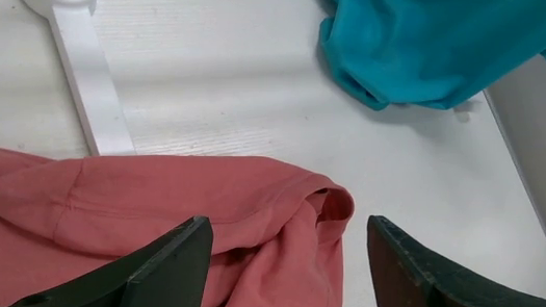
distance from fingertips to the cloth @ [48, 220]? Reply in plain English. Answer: 19.2 cm from the fingertips.
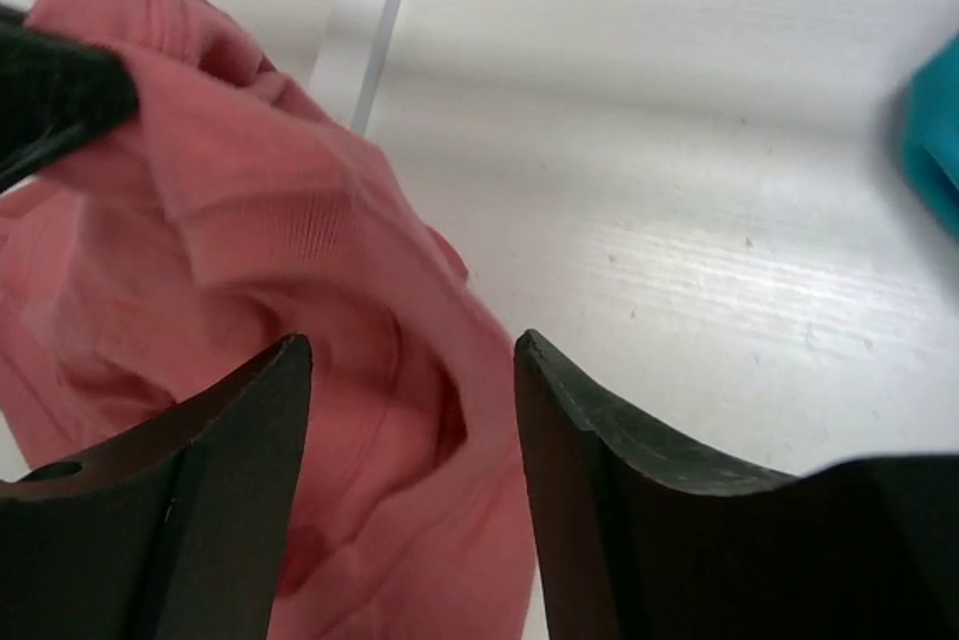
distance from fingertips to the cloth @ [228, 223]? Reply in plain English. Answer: 4.8 cm from the fingertips.
